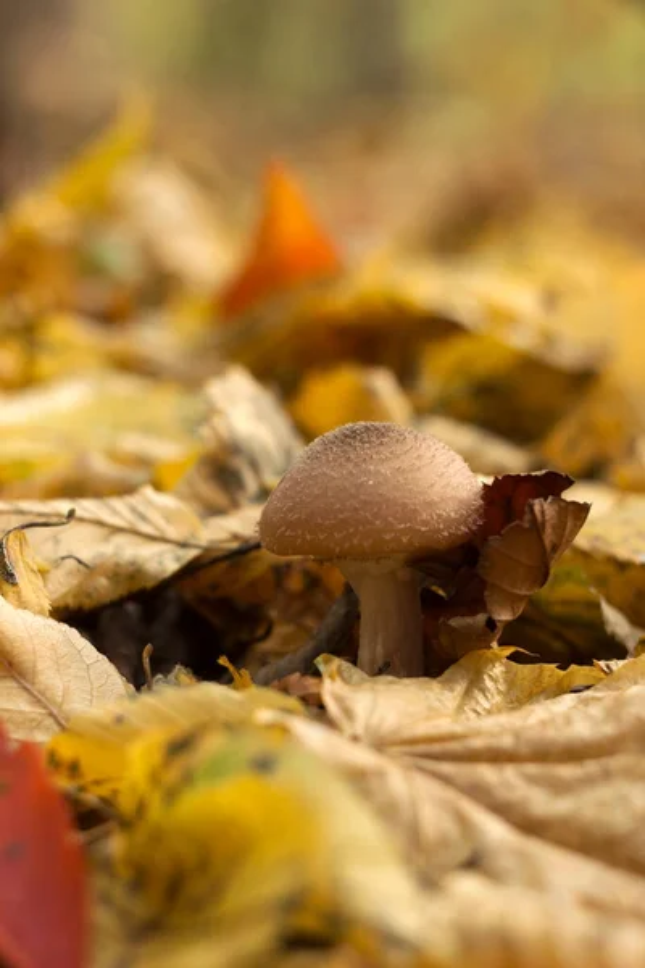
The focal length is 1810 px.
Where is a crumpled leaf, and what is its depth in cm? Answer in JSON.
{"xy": [442, 692], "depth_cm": 34.9}
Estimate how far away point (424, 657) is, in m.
0.385
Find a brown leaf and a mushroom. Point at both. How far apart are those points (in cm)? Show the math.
Brown leaf: at (500, 563), depth ~ 36.3 cm
Mushroom: at (376, 526), depth ~ 34.9 cm
Gap across the image ~ 2.6 cm
Depth gap = 36.3 - 34.9 = 1.4 cm
Straight-line distance = sqrt(gap across the image**2 + depth gap**2) = sqrt(2.6**2 + 1.4**2) = 3.0 cm
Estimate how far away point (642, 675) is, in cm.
35.2
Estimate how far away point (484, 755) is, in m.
0.322
